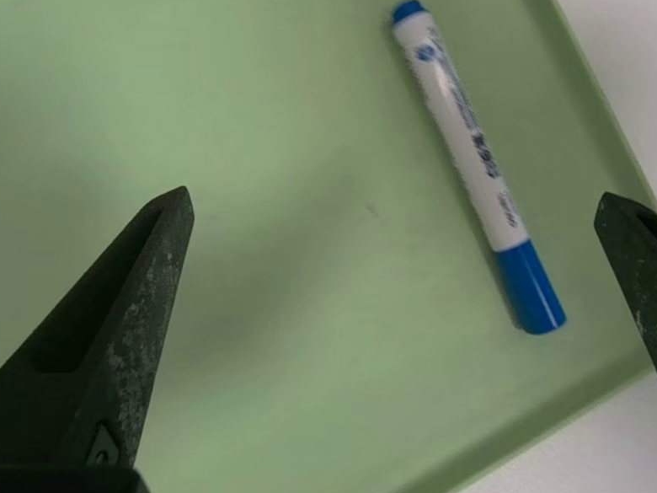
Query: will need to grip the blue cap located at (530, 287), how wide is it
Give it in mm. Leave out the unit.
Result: 17
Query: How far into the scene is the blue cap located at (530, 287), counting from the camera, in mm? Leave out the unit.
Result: 219
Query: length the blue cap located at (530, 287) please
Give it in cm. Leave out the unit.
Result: 3.8
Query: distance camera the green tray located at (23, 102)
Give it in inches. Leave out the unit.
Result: 8.3
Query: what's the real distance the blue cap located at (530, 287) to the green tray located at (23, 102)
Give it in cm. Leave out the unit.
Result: 21.4
